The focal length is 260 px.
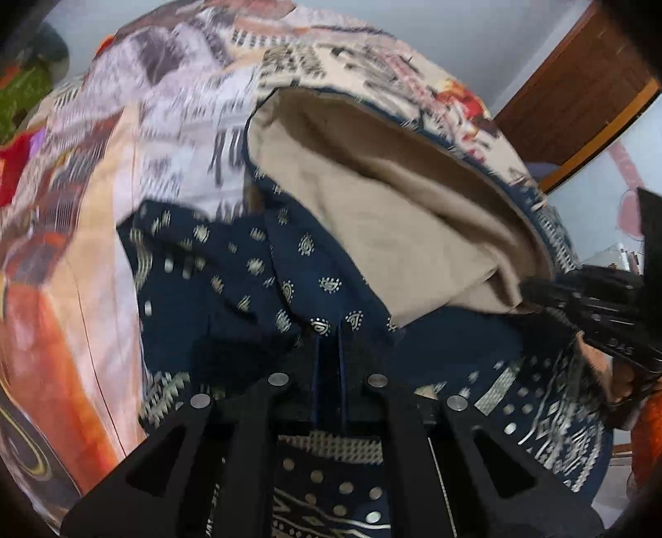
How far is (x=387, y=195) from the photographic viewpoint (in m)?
0.17

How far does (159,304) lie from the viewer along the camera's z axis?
0.16 m

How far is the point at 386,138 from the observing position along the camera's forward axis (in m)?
0.16

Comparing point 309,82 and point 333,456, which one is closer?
point 333,456

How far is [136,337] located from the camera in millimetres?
157

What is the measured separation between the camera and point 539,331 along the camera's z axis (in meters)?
0.17

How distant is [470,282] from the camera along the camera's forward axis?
0.15 metres

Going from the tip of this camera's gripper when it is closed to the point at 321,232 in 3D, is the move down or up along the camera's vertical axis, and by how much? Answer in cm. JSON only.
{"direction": "up", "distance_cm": 5.2}

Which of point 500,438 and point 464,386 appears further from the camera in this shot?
point 464,386

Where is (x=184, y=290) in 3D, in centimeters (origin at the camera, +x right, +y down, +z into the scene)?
(-11.0, 1.8, 16.5)

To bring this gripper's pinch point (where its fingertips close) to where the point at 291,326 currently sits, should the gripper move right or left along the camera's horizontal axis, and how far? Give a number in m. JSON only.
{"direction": "left", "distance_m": 0.022}

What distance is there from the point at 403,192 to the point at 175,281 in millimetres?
180

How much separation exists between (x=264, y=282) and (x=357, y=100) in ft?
0.44

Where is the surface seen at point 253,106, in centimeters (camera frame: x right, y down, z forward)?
(-7.4, -14.8, 19.5)

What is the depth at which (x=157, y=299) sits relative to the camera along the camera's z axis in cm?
16.0

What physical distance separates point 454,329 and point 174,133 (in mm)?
300

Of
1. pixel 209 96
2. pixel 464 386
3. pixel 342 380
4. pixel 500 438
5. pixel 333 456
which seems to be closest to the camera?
pixel 500 438

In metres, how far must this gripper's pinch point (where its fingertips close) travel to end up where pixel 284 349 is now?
0.03

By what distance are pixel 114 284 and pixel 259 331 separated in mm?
143

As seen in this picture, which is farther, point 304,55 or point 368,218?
point 304,55

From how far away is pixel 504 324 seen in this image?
17.5 cm

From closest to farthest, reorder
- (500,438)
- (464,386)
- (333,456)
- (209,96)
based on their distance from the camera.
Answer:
(500,438) < (333,456) < (464,386) < (209,96)

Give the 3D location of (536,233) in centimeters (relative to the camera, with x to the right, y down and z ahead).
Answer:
(14.1, -2.2, 13.3)

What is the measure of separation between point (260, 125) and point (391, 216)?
0.403ft

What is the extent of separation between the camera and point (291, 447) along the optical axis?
12.4cm

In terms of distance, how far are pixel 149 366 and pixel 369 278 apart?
6.30 inches

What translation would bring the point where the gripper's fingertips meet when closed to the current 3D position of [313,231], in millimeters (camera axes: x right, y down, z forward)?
(-10, -53, 2)
